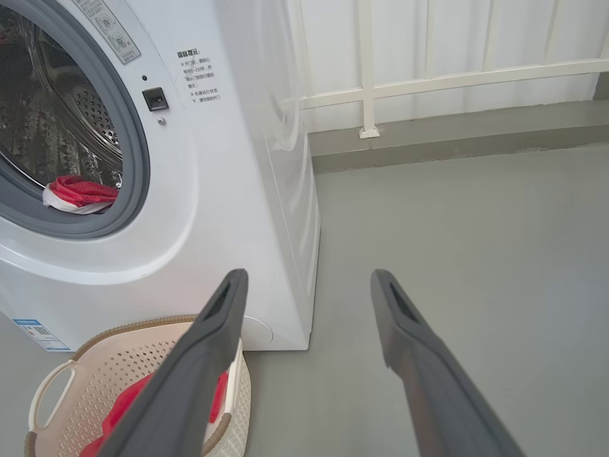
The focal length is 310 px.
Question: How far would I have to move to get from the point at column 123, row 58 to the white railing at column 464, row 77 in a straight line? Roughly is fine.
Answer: approximately 1.16 m

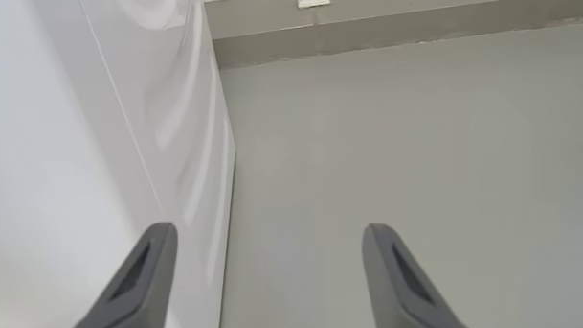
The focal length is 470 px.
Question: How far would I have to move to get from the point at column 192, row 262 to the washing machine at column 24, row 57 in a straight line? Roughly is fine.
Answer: approximately 0.27 m

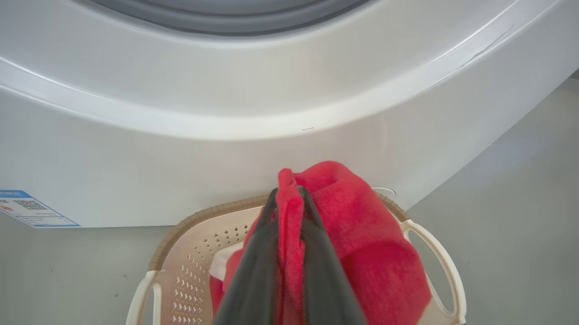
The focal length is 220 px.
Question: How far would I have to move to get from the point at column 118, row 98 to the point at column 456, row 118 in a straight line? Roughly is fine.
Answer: approximately 0.32 m

